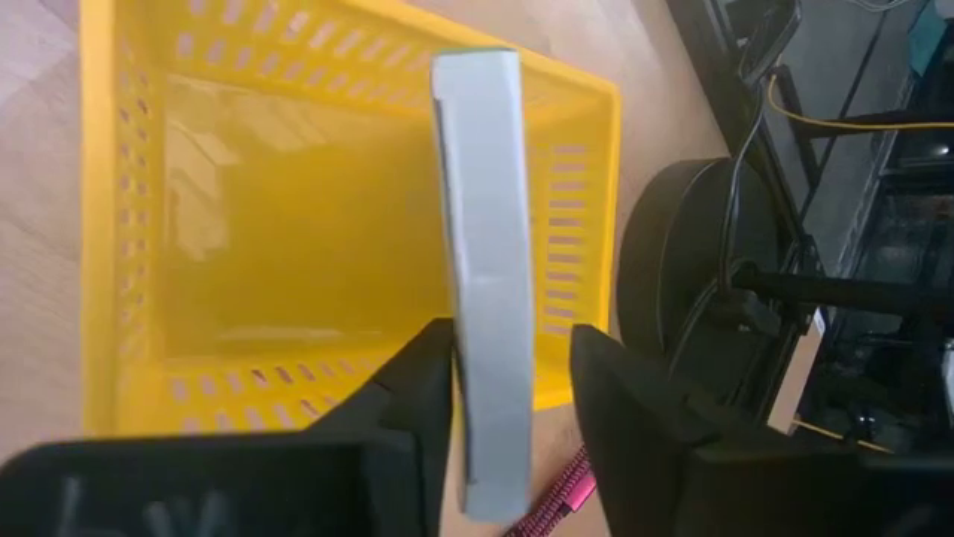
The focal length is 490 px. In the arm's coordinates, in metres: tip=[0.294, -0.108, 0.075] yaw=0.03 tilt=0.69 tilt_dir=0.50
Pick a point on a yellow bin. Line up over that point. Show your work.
Yellow bin: pixel (224, 225)
Going straight down, the gripper lands at: (362, 303)
Error right in the picture ≈ -0.046 m
Error up in the picture ≈ 0.028 m
Picture right, in the arm's axes = (cos(yaw), sin(yaw)) = (cos(0.03), sin(0.03)) = (1.000, 0.030)
Picture up, in the arm's axes = (-sin(yaw), cos(yaw)) = (-0.030, 1.000)
Move = error right × picture right + error up × picture up = -0.046 × (1.000, 0.030) + 0.028 × (-0.030, 1.000) = (-0.047, 0.027) m
Goal = tip + move = (0.294, -0.108) + (-0.047, 0.027) = (0.247, -0.081) m
Length of the move = √((-0.047)² + 0.027²) = 0.054 m
Already lined up (within 0.02 m)? 0.054 ≥ 0.02, so no
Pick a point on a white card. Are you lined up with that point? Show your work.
White card: pixel (485, 269)
Going straight down, the gripper lands at: (362, 303)
Error right in the picture ≈ -0.021 m, after correcting for the viewing angle (in raw pixels, the point is right of the landing spot)
Error up in the picture ≈ 0.020 m
Picture right, in the arm's axes = (cos(yaw), sin(yaw)) = (cos(0.03), sin(0.03)) = (1.000, 0.030)
Picture up, in the arm's axes = (-sin(yaw), cos(yaw)) = (-0.030, 1.000)
Move = error right × picture right + error up × picture up = -0.021 × (1.000, 0.030) + 0.020 × (-0.030, 1.000) = (-0.022, 0.019) m
Goal = tip + move = (0.294, -0.108) + (-0.022, 0.019) = (0.272, -0.089) m
Length of the move = √((-0.022)² + 0.019²) = 0.029 m
Lined up (within 0.02 m)? 0.029 ≥ 0.02, so no
